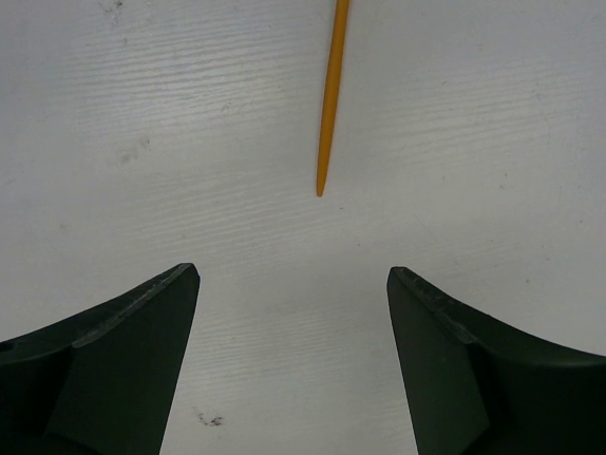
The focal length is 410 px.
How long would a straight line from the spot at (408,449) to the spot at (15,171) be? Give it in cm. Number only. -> 31.8
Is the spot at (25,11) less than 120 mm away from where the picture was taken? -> nope
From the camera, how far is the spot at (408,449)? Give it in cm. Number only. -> 28.9
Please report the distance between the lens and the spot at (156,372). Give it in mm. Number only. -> 112
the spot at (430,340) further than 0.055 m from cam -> yep
